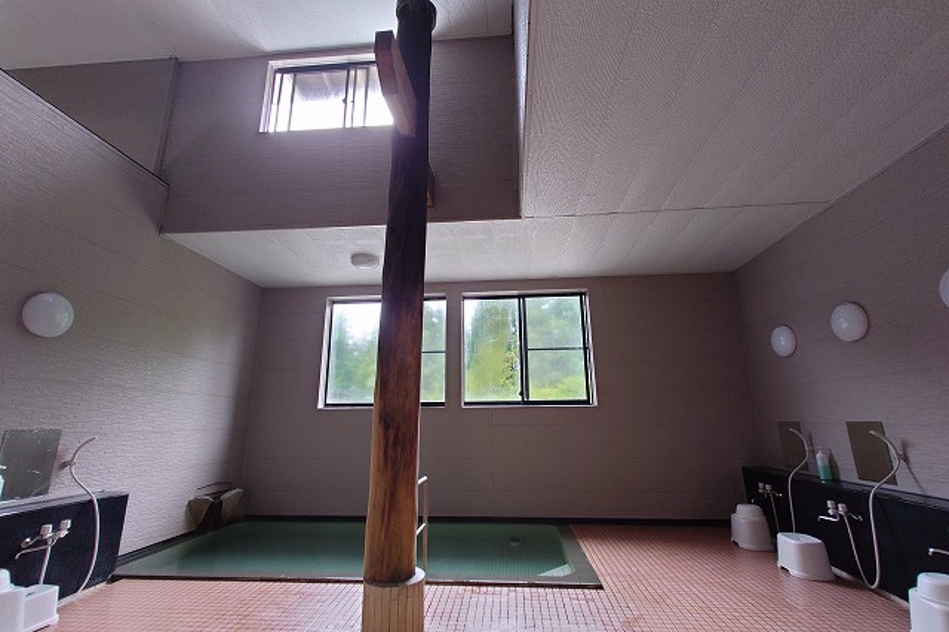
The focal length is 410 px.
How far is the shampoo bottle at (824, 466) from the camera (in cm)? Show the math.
Edges: (821, 447), (826, 482)
True size ≈ 22.6 cm
Size in the image = sqrt((826 - 821)^2 + (482 - 447)^2) = 35 px
Depth = focal length * true size / size in the image = 410 * 22.6 / 35 = 264.7 cm
